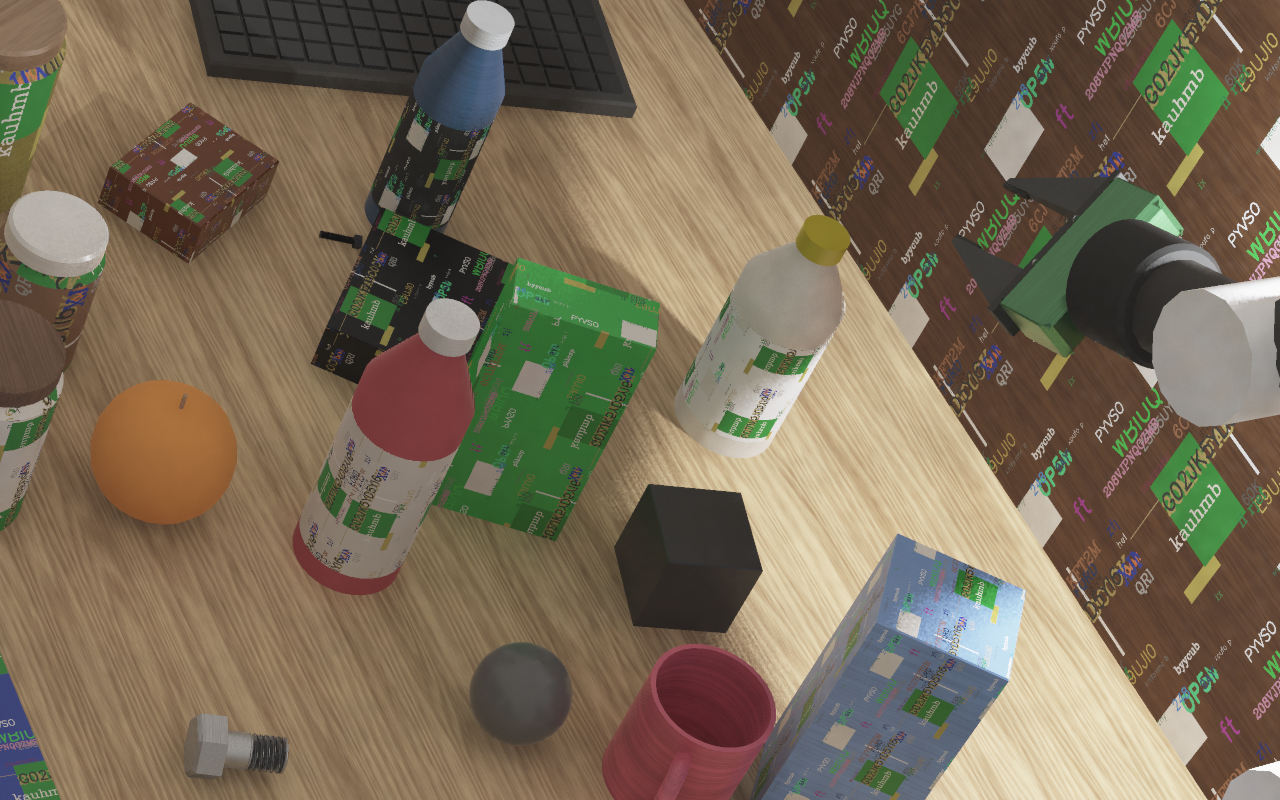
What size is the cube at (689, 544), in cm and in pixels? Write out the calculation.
Physical size ≈ 8.3 cm
Opposite edges: (683, 629), (693, 488)
Size in the image = √((693 - 683)² + (629 - 488)²) = 141 px
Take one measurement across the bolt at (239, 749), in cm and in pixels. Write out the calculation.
Physical size ≈ 5.4 cm
Opposite edges: (185, 743), (288, 756)
Size in the image = √((288 - 185)² + (756 - 743)²) = 104 px
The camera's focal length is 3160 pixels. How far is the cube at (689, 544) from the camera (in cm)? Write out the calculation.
Depth = focal length · physical size / size in the image = 3160 · 8.3 / 141 = 186.0 cm
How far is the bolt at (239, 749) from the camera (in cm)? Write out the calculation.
Depth = focal length · physical size / size in the image = 3160 · 5.4 / 104 = 164.1 cm
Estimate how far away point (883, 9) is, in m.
2.081
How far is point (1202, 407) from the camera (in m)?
1.617
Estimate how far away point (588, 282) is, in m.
1.761
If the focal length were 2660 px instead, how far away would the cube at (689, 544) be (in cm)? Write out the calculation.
Depth = focal length · physical size / size in the image = 2660 · 8.3 / 141 = 156.6 cm
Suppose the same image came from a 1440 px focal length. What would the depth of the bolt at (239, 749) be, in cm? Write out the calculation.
Depth = focal length · physical size / size in the image = 1440 · 5.4 / 104 = 74.8 cm
